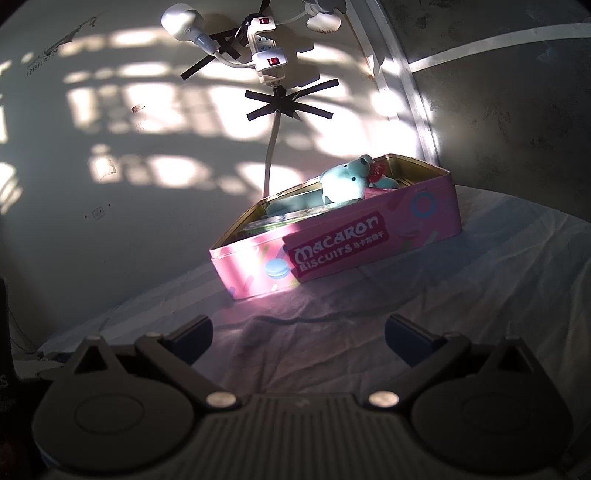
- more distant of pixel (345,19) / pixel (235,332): pixel (345,19)
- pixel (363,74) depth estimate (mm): 569
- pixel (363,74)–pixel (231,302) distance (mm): 613
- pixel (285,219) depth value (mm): 393
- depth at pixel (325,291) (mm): 283
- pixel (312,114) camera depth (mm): 576
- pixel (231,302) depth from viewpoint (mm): 338
